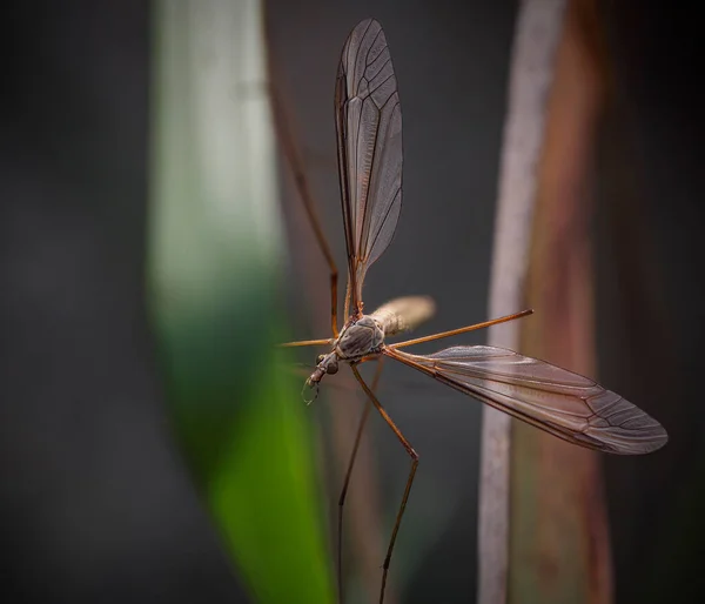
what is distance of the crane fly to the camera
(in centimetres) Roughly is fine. The camera is separated from the crane fly by 8 centimeters.
